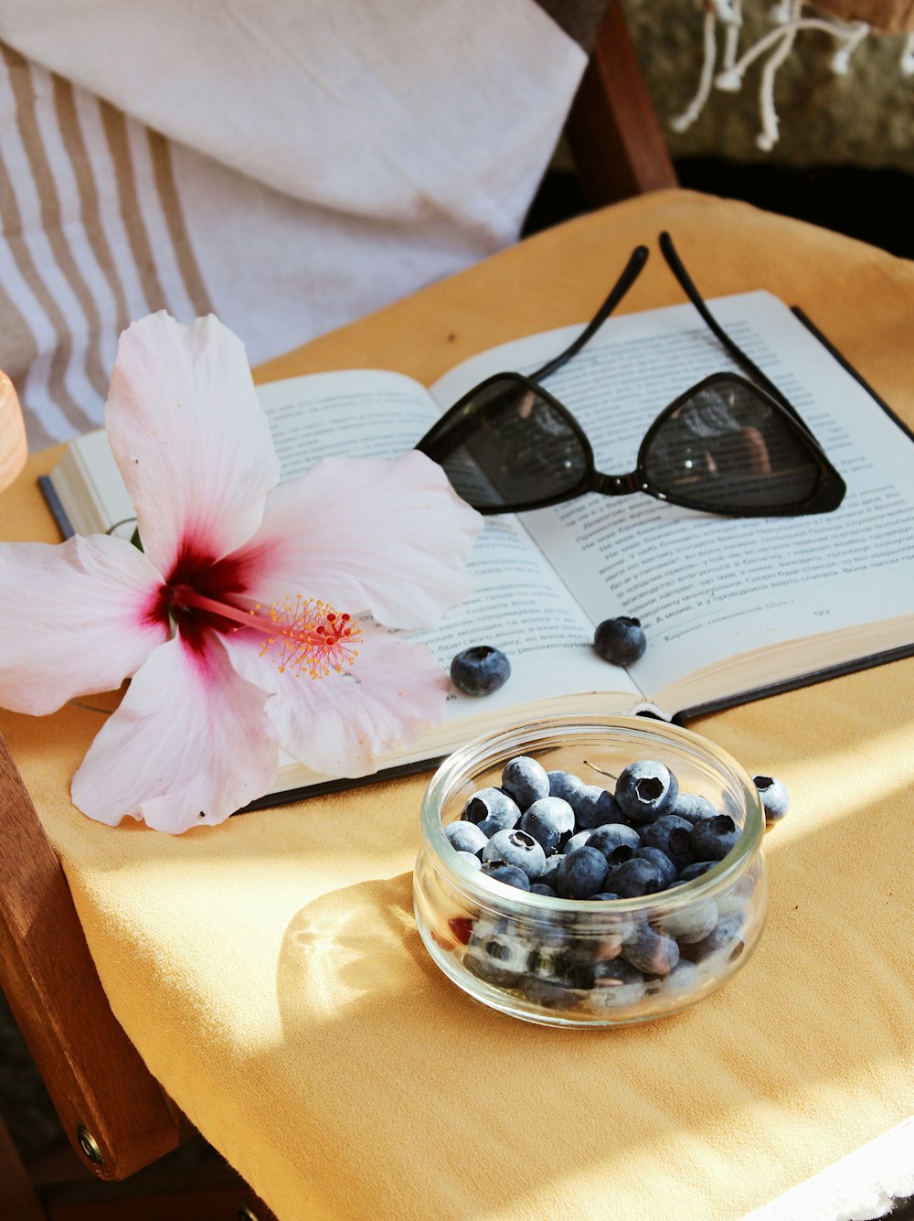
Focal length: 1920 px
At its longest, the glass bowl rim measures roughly 8.8 centimeters.
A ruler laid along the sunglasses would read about 13.9 centimeters.
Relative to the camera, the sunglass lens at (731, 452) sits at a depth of 68.4 centimeters.
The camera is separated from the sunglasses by 68.0 centimeters.
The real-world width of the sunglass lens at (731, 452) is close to 6.1 centimeters.
